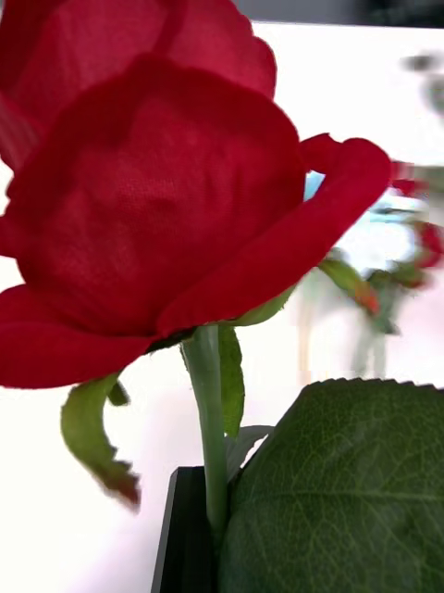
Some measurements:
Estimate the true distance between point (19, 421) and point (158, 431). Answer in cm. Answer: approx. 11.0 centimetres
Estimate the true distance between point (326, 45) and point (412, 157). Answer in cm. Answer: approx. 21.0 centimetres
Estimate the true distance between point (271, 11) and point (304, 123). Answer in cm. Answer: approx. 158.7 centimetres
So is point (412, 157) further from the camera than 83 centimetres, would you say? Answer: no
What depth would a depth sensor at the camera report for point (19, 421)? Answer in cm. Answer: approx. 27.4 centimetres
